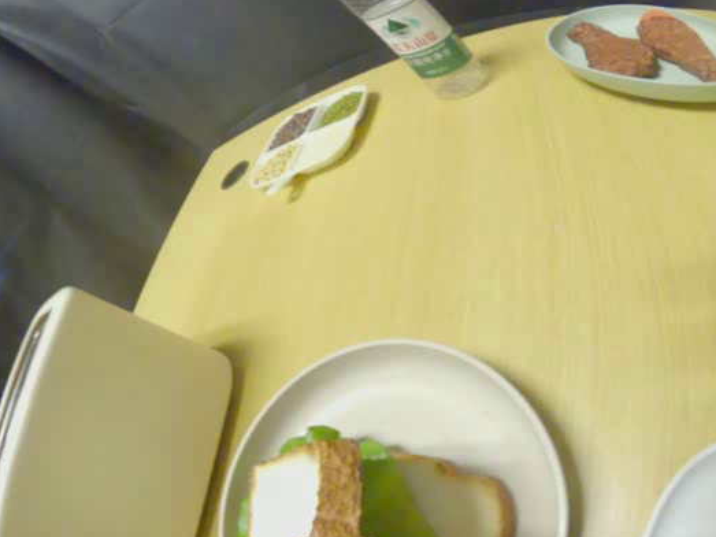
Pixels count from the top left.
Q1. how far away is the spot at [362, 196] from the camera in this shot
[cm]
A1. The spot at [362, 196] sits about 38.6 cm away.

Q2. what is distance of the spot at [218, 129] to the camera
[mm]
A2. 802 mm or so.

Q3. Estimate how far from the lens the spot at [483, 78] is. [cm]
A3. The camera is 38.4 cm from the spot at [483, 78].

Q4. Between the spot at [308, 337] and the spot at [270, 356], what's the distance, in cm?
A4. That's roughly 4.0 cm.

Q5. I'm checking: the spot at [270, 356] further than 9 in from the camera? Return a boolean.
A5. True

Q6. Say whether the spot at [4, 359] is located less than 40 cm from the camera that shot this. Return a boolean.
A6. False

